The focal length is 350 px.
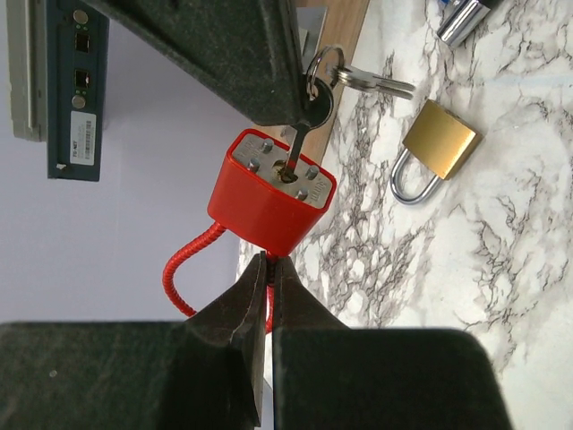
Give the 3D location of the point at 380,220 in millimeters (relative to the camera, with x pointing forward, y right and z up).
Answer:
(412, 107, -2)

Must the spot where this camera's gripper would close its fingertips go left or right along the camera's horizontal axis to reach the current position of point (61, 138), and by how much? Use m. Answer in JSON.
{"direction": "left", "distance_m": 0.204}

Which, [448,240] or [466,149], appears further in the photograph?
[448,240]

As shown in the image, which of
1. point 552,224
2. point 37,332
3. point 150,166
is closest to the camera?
point 37,332

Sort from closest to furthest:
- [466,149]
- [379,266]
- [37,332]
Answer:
[37,332] → [466,149] → [379,266]

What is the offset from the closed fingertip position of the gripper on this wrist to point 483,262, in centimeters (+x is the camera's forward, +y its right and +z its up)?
(16.0, 17.8, -2.0)

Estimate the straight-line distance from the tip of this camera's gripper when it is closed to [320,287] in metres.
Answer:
0.371

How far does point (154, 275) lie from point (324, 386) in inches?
28.10

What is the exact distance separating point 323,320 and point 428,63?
1.179 feet

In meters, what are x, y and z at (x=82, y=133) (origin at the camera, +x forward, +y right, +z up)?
(0.326, -0.194, 0.080)

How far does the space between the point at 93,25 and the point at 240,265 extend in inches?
20.79

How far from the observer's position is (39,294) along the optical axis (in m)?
0.589

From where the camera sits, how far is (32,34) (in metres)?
0.338

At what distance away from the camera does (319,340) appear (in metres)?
0.032

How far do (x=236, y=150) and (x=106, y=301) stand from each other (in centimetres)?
66.1

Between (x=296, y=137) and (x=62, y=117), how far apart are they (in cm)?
30.6

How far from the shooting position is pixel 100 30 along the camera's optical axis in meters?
0.297

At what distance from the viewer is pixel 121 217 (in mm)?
624

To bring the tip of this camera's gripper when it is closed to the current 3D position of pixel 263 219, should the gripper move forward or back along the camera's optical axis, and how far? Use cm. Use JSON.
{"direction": "back", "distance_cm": 3.8}

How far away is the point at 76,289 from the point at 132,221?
153 mm

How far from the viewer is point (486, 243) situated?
30.6cm

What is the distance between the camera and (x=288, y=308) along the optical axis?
0.287 feet

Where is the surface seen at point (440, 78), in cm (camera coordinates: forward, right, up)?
(34.6, 15.1, 14.0)

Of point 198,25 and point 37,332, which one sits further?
point 198,25

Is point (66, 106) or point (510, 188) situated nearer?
point (510, 188)

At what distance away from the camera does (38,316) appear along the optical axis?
0.597 m

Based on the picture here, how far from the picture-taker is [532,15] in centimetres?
27.7
